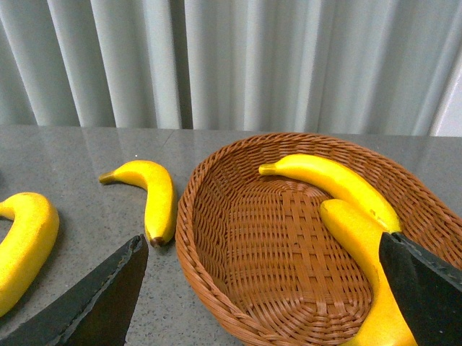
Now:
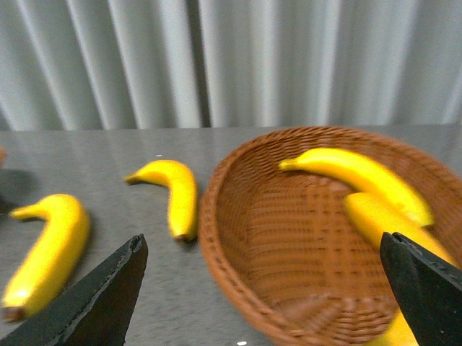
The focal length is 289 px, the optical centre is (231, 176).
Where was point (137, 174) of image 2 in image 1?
[113, 173]
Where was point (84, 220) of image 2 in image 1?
[53, 220]
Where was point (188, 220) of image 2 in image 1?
[164, 223]
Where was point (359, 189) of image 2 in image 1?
[333, 196]
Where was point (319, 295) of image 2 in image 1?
[292, 300]
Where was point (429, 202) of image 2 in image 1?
[399, 209]
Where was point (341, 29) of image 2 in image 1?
[321, 40]
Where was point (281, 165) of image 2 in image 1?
[260, 169]
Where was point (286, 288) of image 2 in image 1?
[261, 292]
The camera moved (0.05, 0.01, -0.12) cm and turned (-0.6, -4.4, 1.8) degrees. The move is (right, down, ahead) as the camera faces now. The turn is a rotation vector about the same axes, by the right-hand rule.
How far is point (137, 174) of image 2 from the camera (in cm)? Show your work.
In image 1: (113, 173)
Lens distortion: small
Corrected for the turn = (113, 173) rotated by (0.6, 4.4, -1.8) degrees = (138, 173)
Shift in x = 138 - 137 = 1 px, too small to triangulate
Estimated depth ≈ 43.5 cm
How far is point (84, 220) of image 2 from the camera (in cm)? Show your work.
In image 1: (53, 220)
Lens distortion: small
Corrected for the turn = (53, 220) rotated by (0.6, 4.4, -1.8) degrees = (84, 220)
Shift in x = 84 - 84 = 0 px, too small to triangulate
Estimated depth ≈ 33.7 cm
